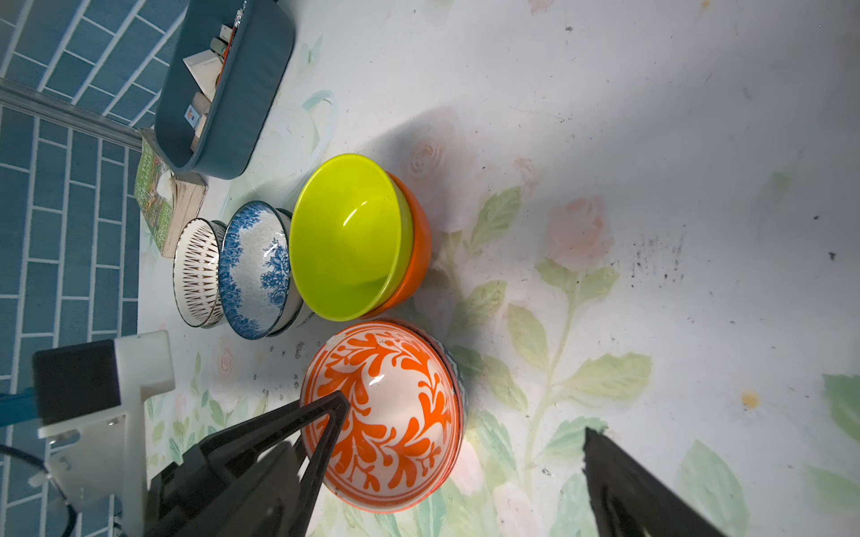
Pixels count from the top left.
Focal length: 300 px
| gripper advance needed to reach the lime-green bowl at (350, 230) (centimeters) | 18.8 |
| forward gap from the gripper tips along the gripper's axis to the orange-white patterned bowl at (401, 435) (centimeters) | 8.7 |
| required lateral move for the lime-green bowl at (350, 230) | left |
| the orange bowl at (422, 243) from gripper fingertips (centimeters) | 14.8 |
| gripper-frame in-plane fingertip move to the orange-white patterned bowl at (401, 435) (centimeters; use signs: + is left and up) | [2.5, -10.7] |
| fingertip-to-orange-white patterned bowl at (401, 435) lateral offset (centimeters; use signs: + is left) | 2.5 |
